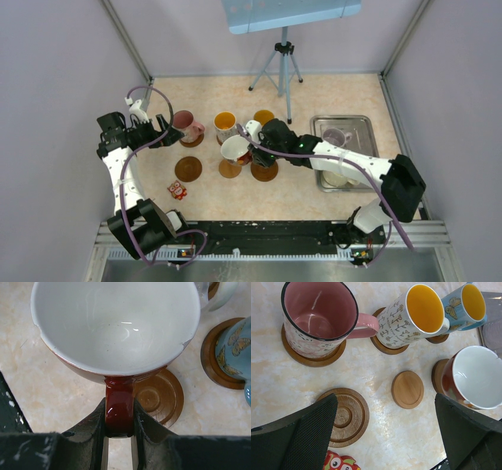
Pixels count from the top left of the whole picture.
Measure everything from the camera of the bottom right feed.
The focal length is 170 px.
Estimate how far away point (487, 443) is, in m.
0.073
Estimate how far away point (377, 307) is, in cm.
38.5
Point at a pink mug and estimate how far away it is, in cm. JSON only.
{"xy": [318, 318], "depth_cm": 30.2}
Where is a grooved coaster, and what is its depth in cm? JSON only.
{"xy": [348, 417], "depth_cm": 32.2}
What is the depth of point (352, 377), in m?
0.342
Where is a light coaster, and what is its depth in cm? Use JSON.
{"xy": [407, 389], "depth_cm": 39.8}
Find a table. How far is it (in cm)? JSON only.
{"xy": [255, 383], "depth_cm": 26.3}
